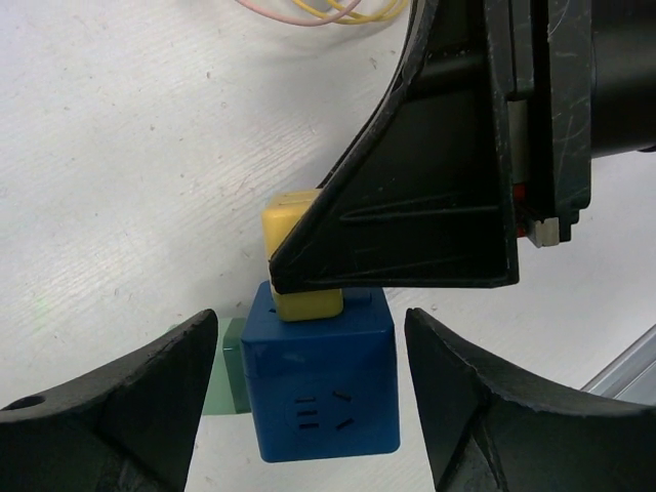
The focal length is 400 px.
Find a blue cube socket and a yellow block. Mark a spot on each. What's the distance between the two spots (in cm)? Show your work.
Blue cube socket: at (322, 381), depth ≈ 14.0 cm
Yellow block: at (318, 304), depth ≈ 14.6 cm
Gap across the image ≈ 2.6 cm
Depth gap = 14.6 − 14.0 = 0.6 cm
Total distance = √(gap across the image² + depth gap²) = √(2.6² + 0.6²) = 2.7 cm
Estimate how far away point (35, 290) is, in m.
0.210
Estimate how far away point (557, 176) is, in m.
0.110
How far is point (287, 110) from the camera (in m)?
0.239
